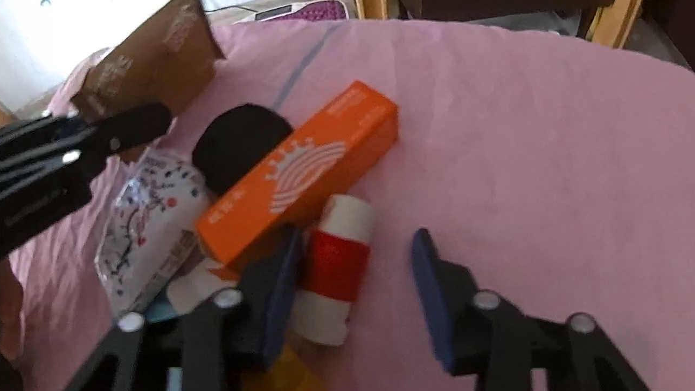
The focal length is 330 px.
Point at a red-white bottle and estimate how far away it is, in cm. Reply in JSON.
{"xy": [337, 267], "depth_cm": 10.6}
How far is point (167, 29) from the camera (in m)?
0.139
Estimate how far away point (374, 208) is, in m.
0.133
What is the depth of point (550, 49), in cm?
16.0
